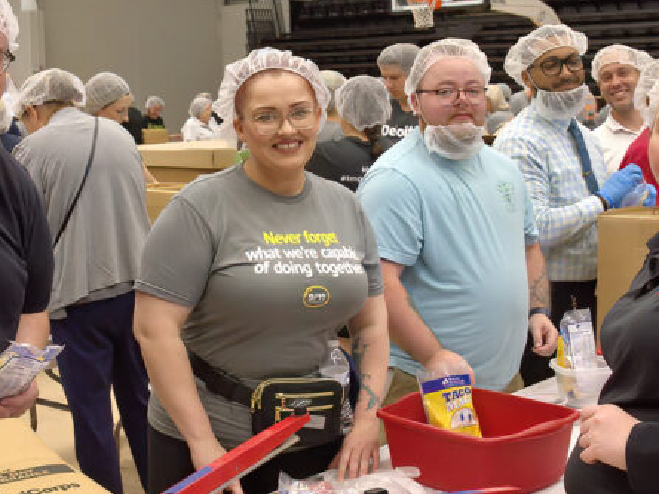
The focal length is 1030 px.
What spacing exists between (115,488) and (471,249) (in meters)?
1.87

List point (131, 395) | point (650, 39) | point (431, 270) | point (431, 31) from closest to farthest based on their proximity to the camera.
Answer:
point (431, 270)
point (131, 395)
point (650, 39)
point (431, 31)

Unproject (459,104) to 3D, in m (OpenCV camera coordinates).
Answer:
(0.31, -0.34, 2.47)

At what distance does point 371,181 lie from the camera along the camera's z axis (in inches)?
96.5

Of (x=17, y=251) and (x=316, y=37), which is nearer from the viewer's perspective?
(x=17, y=251)

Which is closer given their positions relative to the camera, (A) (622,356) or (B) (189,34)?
(A) (622,356)

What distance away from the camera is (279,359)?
2.00m

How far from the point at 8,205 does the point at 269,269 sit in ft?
1.54

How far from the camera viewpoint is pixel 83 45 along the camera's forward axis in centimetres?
1593

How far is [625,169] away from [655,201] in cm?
22

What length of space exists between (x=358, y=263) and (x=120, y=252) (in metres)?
1.70

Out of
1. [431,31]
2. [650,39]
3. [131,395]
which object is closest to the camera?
[131,395]

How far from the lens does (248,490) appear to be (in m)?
2.12

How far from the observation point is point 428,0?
50.5 ft

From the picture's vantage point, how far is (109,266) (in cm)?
352

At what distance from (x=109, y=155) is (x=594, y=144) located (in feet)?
5.46

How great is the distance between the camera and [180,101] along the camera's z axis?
17599 millimetres

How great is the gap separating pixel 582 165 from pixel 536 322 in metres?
0.77

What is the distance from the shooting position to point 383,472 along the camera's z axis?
6.48 ft

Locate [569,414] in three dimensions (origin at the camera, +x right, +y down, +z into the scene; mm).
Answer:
(448, 313, 1885)

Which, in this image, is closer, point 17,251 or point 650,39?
point 17,251

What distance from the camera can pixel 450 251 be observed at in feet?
7.84

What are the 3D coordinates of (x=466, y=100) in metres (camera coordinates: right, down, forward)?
(0.33, -0.35, 2.47)
